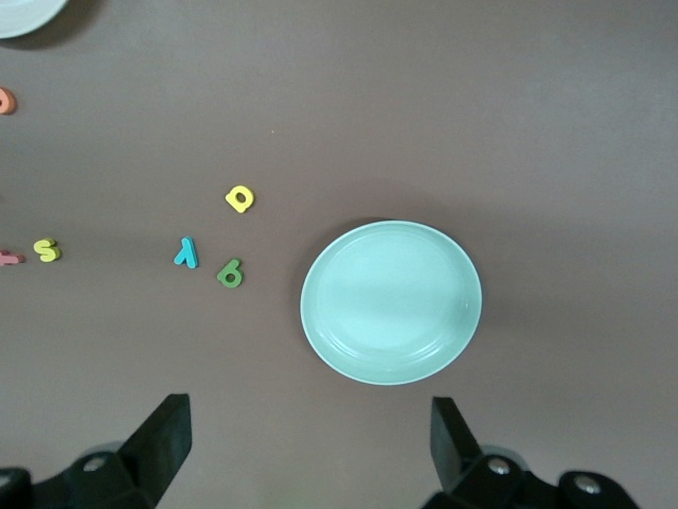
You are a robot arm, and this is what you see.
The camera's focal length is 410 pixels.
(1) how about pixel [293, 245], is it farther than 20 centimeters from the camera
Solution: Yes
(2) how about pixel [235, 110], is it farther than 50 centimeters from the camera
Solution: No
(3) how about pixel [407, 444], is it farther than 20 centimeters from the camera
Solution: Yes
(4) how about pixel [131, 16], is it farther than 60 centimeters from the camera
Solution: No
(5) how about pixel [227, 218], is it farther than 20 centimeters from the camera
Solution: Yes
(6) how about pixel [118, 159], is it farther than 33 centimeters from the camera
Solution: Yes
